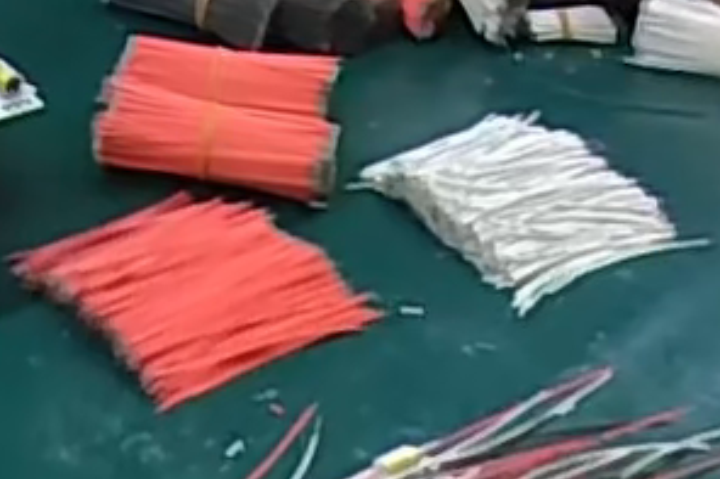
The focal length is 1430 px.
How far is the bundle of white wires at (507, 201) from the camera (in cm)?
55.8
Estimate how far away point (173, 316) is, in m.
0.487
